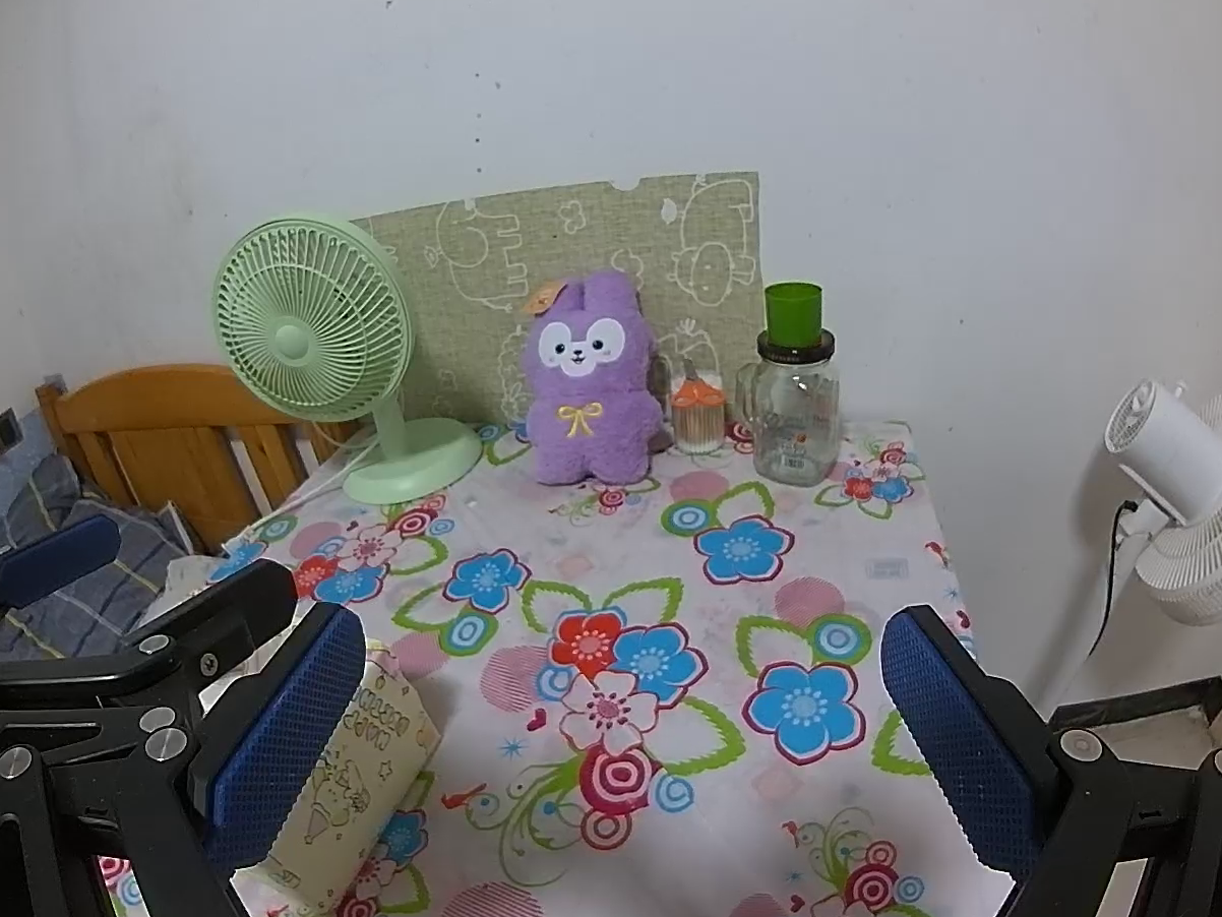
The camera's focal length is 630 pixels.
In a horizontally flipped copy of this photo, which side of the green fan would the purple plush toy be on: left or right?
left
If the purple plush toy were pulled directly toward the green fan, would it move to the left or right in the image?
left
